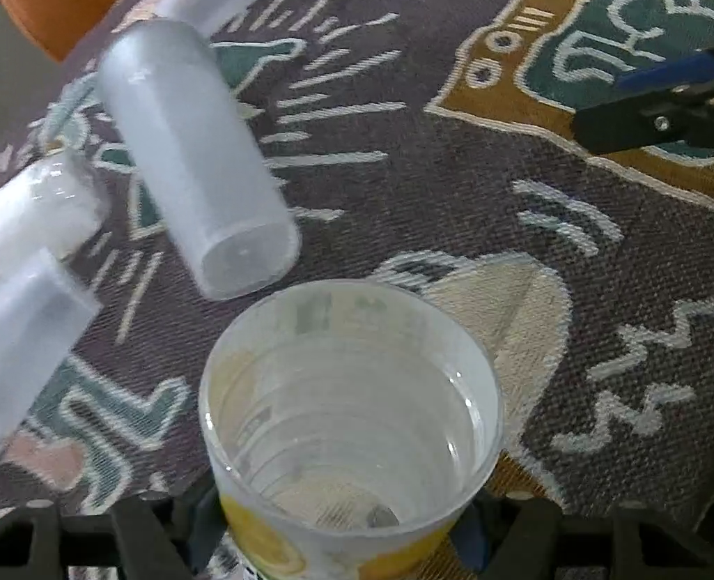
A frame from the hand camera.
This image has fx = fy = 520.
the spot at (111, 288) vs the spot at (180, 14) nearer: The spot at (111, 288).
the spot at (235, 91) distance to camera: 337 mm.
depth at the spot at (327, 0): 355 mm.
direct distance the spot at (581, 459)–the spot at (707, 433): 58 mm.
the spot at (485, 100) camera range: 269 mm.
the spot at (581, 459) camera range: 185 mm.
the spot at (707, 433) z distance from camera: 173 mm.
